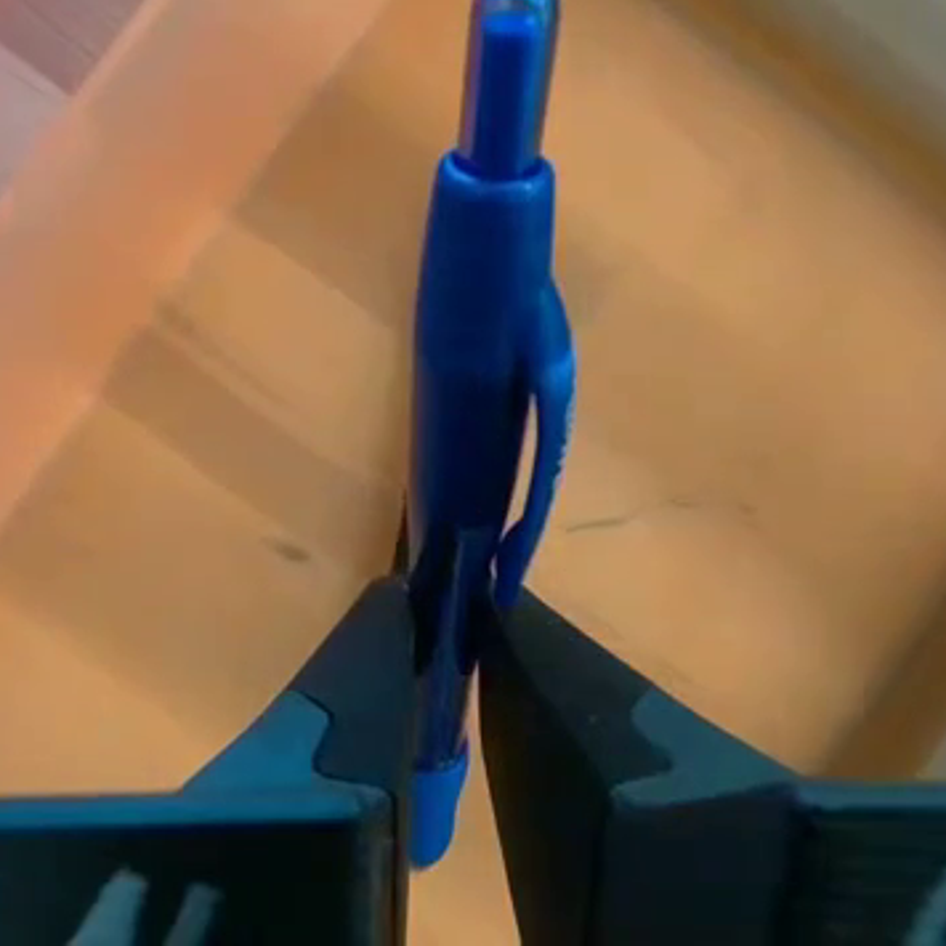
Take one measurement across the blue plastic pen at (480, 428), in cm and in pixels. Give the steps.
Actual size ≈ 1.5 cm
Edge pixels: (415, 427), (569, 431)
Apparent size = sqrt((569 - 415)^2 + (431 - 427)^2) = 154 px
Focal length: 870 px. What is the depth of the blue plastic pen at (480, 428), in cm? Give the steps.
Depth = focal length * actual size / apparent size = 870 * 1.5 / 154 = 8.5 cm
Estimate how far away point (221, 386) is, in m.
0.174
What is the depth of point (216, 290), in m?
0.174
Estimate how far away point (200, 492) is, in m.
0.175
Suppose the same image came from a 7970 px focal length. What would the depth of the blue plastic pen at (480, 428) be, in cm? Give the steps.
Depth = focal length * actual size / apparent size = 7970 * 1.5 / 154 = 77.6 cm
